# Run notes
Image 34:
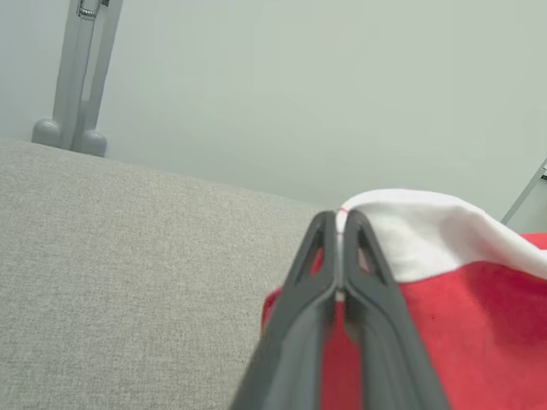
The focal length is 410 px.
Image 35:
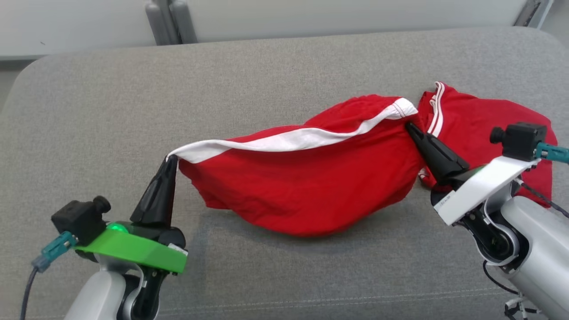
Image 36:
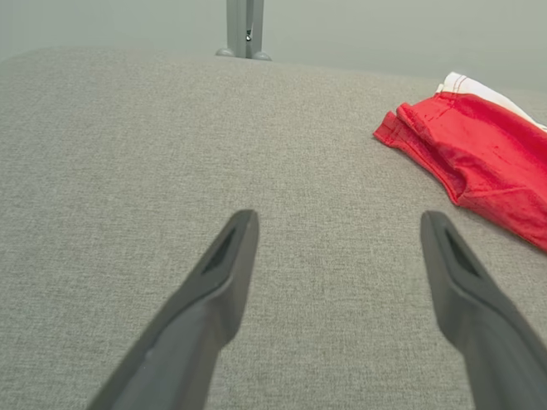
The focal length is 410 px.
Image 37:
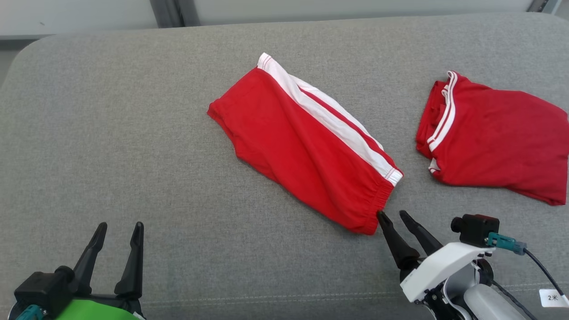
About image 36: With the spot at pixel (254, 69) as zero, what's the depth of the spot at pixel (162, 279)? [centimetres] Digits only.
-20.6
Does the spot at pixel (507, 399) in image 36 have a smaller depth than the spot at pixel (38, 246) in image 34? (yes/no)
yes
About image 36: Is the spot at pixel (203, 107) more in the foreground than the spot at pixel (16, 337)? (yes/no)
no
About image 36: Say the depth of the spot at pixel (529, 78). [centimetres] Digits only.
74.0
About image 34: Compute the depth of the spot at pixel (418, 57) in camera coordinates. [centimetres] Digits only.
71.5
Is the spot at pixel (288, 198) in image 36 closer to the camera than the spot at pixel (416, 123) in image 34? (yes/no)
yes
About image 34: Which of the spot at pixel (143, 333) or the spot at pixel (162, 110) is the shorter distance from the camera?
spot at pixel (143, 333)
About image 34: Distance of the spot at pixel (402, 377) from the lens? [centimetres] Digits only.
5.9
